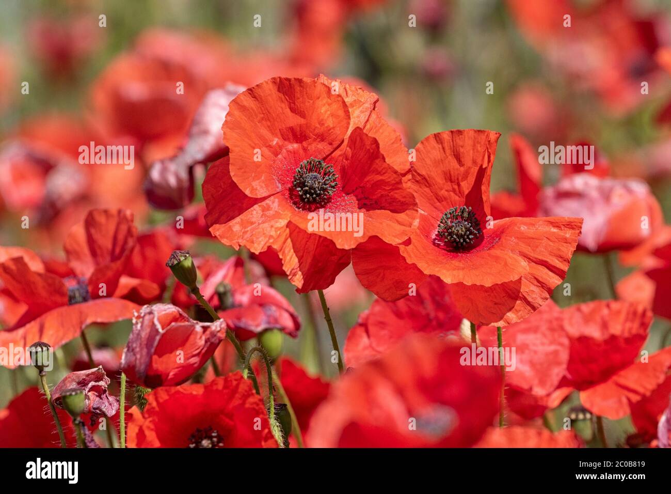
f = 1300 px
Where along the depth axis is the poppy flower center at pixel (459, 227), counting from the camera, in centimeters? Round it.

The depth is 46 cm.

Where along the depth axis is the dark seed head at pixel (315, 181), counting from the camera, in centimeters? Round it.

The depth is 45 cm.

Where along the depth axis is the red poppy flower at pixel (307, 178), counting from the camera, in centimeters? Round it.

The depth is 45 cm.

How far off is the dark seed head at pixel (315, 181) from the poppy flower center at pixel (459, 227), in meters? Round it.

I get 0.05 m.

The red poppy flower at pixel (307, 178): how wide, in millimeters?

Looks like 69 mm.

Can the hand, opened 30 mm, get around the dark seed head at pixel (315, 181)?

yes

